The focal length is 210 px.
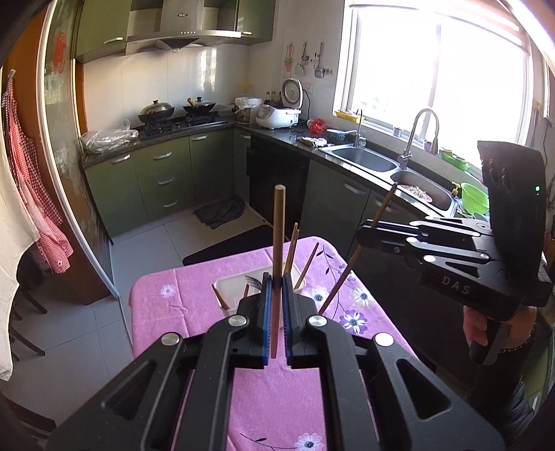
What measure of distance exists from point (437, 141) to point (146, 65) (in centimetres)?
227.5

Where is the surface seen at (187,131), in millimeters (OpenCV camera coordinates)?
(-683, -746, 1440)

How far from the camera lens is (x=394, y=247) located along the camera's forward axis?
0.145 m

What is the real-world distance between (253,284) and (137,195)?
5.165ft

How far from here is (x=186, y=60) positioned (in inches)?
57.13

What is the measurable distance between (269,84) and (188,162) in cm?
111.9

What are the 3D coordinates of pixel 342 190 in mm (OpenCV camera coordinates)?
(343, -191, 1051)

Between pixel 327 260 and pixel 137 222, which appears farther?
pixel 137 222

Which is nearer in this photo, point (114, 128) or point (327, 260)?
point (327, 260)

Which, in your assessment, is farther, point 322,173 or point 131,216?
point 131,216

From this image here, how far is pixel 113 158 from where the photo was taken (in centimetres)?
115.6

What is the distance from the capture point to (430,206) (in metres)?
0.753

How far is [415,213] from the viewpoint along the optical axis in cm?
75.6

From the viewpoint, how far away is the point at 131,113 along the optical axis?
1.412 meters

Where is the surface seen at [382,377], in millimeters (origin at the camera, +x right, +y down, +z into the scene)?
(34, 48, 49)

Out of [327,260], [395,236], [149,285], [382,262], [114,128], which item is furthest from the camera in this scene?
[114,128]

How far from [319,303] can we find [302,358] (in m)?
0.453

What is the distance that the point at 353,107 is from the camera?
57.25 inches

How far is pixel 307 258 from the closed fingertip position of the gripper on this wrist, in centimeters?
48.5

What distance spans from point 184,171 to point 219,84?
106.3 centimetres

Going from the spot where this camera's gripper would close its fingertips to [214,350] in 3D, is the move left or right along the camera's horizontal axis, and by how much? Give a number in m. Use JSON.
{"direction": "left", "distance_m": 0.021}

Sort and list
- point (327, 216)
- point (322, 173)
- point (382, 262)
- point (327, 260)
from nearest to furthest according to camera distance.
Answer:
point (327, 260) → point (382, 262) → point (322, 173) → point (327, 216)

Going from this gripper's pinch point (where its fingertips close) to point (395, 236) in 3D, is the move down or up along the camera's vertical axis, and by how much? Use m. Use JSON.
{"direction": "up", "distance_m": 0.027}

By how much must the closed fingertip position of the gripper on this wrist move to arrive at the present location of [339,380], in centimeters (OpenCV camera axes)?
(1.9, 1.1, -8.1)

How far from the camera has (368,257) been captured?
1062 millimetres

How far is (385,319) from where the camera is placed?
449 millimetres

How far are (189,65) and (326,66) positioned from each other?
1.281m
